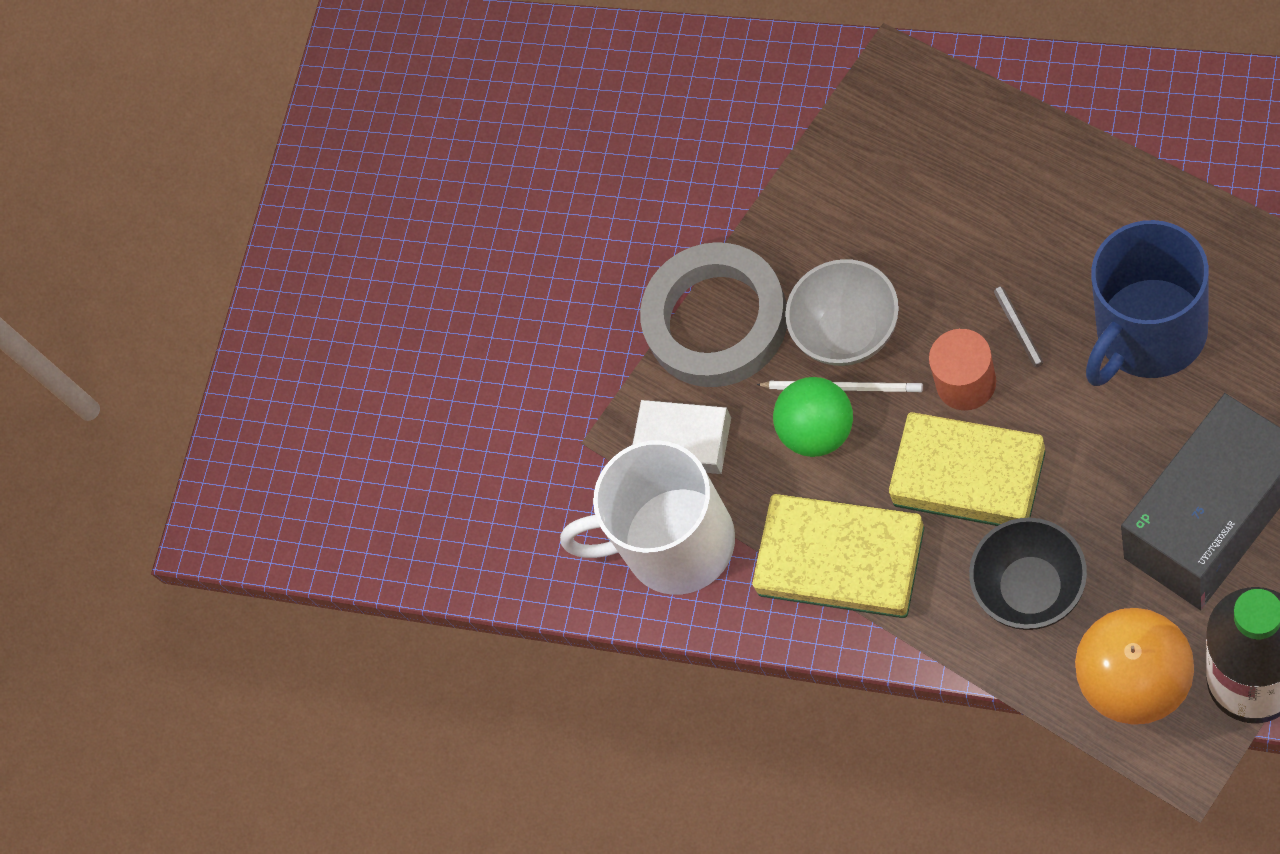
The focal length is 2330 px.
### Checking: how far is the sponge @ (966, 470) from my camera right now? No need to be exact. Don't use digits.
one hundred seventy-two centimetres

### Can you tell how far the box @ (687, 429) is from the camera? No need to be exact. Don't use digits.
one hundred seventy-nine centimetres

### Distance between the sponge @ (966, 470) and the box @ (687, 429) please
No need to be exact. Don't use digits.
twenty-two centimetres

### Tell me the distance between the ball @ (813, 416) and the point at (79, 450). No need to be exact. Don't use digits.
one hundred forty-six centimetres

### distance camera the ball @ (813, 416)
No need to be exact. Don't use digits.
one hundred seventy-three centimetres

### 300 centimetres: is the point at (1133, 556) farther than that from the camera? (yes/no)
no

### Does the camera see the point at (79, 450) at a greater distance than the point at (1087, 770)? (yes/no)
yes

